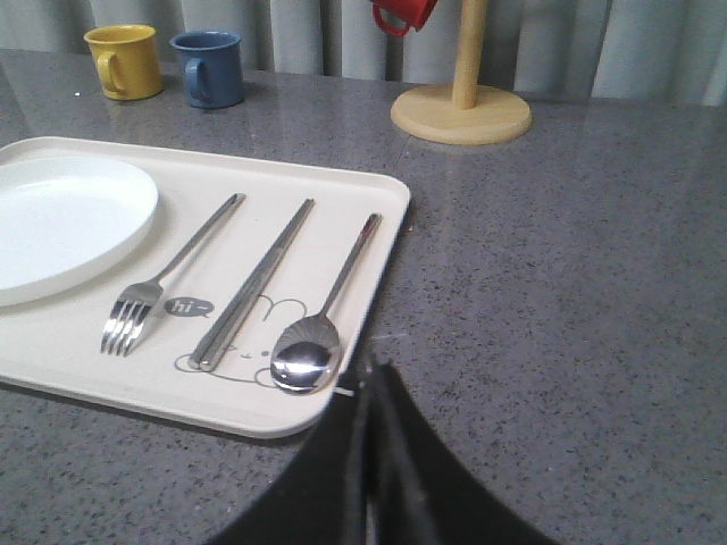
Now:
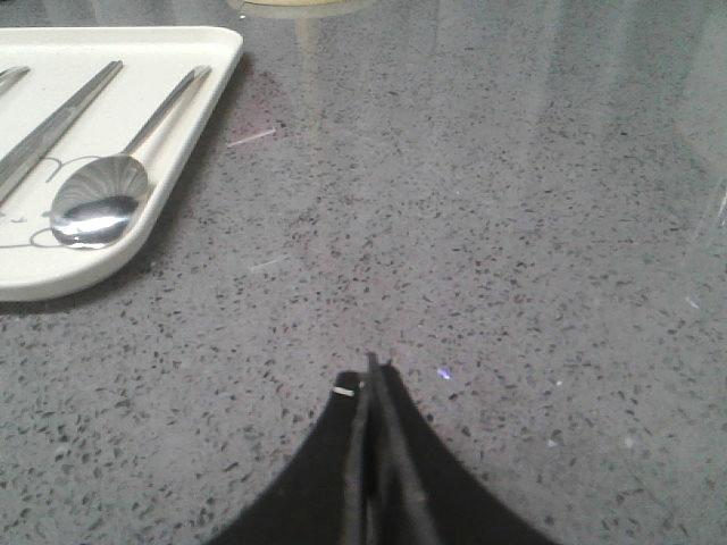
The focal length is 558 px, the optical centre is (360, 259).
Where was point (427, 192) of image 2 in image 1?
[551, 387]
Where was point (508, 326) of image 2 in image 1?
[602, 541]
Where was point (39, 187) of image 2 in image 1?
[258, 325]
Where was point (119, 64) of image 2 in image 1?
[313, 201]
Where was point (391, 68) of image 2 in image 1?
[532, 236]
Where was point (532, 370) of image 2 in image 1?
out of view
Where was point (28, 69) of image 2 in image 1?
[245, 197]
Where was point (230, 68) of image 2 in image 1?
[399, 226]
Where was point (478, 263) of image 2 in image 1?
[586, 473]
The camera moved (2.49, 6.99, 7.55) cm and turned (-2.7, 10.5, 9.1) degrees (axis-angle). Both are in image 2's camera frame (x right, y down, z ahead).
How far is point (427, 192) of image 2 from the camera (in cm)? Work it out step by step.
Same point in image 1: (551, 387)
Lens distortion: small
With the camera's turn undone = (551, 387) rotated by (2.7, -10.5, -9.1) degrees = (456, 332)
Shift in y = 332 - 192 = 140 px
Pixels from centre = 332 - 259 = 73 px
Depth = (focal length * move down - pixels from centre * move ahead) / shift = (558 * 6.99 - 73 * 7.55) / 140 = (3900.42 - 551.15) / 140 = 3349.27 / 140 = 23.9 cm
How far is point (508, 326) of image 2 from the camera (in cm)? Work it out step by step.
Same point in image 1: (602, 541)
Lens distortion: small
With the camera's turn undone = (602, 541) rotated by (2.7, -10.5, -9.1) degrees = (520, 462)
Shift in y = 462 - 326 = 136 px
Pixels from centre = 462 - 259 = 203 px
Depth = (focal length * move down - pixels from centre * move ahead) / shift = (558 * 6.99 - 203 * 7.55) / 136 = (3900.42 - 1532.65) / 136 = 2367.77 / 136 = 17.4 cm
